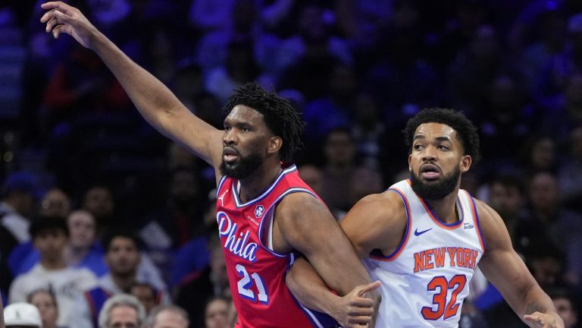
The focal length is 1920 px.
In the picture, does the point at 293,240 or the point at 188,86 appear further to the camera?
the point at 188,86

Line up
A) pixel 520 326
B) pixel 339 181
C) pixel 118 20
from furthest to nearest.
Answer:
1. pixel 118 20
2. pixel 339 181
3. pixel 520 326

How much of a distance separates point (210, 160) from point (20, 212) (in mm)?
7187

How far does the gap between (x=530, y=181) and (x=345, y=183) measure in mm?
1607

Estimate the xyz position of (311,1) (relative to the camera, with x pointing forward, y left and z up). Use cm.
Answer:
(2080, -22, 175)

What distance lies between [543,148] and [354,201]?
1.76 metres

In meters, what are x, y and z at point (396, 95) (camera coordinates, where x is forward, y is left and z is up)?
(18.76, -1.03, 0.67)

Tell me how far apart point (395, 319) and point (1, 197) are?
8446 millimetres

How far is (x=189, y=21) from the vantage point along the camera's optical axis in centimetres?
2104

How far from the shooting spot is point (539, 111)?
1832 centimetres

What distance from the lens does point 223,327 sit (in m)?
13.2

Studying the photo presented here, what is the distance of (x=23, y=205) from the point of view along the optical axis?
16.6 metres

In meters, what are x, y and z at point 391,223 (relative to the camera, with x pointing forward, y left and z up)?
(8.76, -0.46, -0.27)

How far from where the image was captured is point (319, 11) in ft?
64.6

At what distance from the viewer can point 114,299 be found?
517 inches

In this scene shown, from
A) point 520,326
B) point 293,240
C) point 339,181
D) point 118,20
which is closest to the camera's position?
point 293,240

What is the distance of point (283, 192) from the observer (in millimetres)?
8722

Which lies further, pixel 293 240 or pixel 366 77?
pixel 366 77

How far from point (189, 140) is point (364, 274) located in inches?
68.3

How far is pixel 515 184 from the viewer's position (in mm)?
15719

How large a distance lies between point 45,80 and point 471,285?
6.65 metres

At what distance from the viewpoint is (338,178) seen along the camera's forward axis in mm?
16830

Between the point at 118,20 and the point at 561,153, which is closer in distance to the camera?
the point at 561,153
